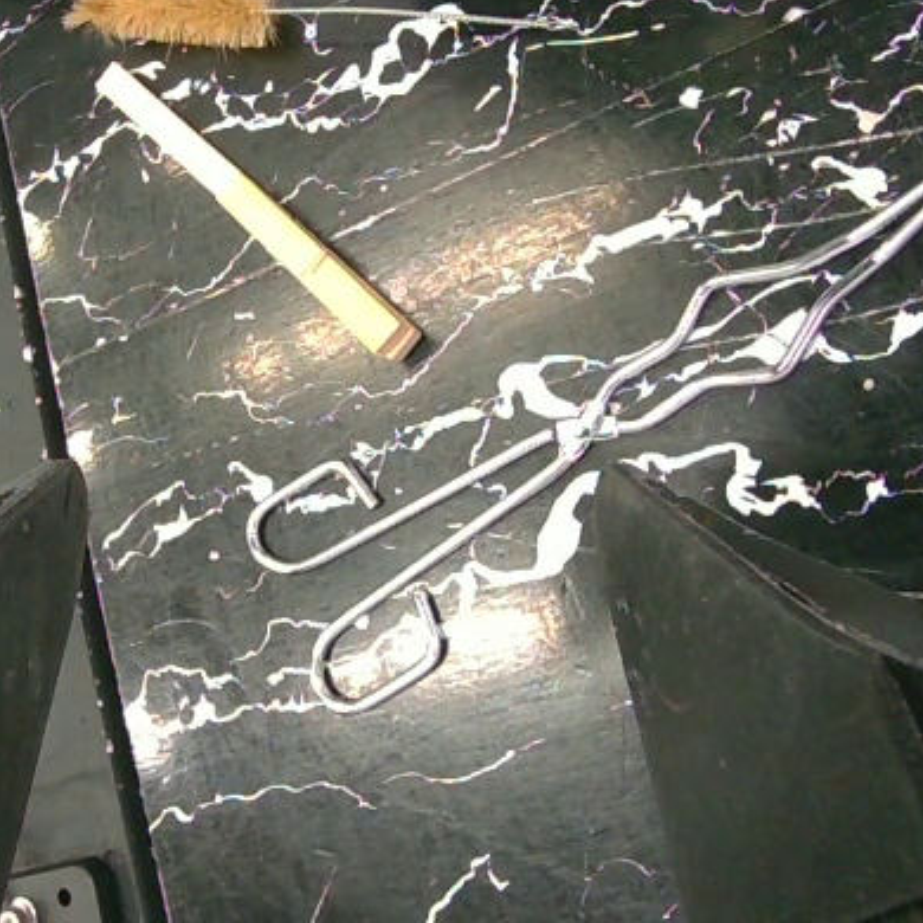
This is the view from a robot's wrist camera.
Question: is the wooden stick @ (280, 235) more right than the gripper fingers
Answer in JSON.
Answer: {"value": false}

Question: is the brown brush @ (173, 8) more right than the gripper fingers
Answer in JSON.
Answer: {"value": false}

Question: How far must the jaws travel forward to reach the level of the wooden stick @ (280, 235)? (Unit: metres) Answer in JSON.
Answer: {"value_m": 0.157}

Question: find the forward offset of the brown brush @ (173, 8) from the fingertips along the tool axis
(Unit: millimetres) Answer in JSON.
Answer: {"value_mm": 247}

